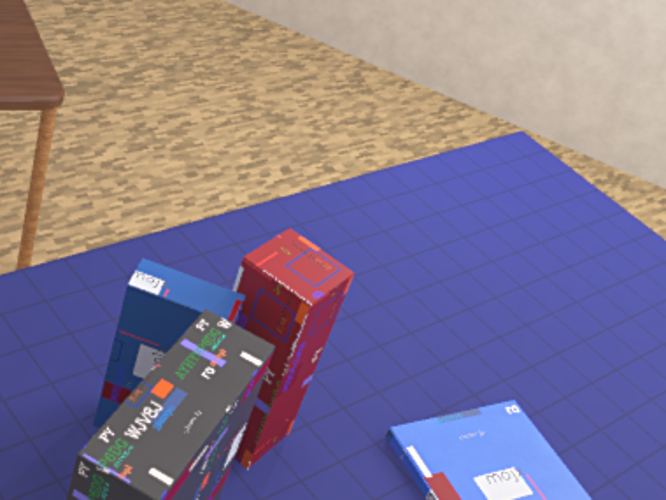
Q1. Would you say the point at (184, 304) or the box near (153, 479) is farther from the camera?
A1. Farther: the point at (184, 304)

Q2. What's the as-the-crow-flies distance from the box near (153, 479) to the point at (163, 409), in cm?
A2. approx 5.9 centimeters

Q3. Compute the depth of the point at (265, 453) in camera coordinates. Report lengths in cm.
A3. Maybe 99.3 centimeters.

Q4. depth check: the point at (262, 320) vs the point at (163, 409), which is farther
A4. The point at (262, 320) is farther.

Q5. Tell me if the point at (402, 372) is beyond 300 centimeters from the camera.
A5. No

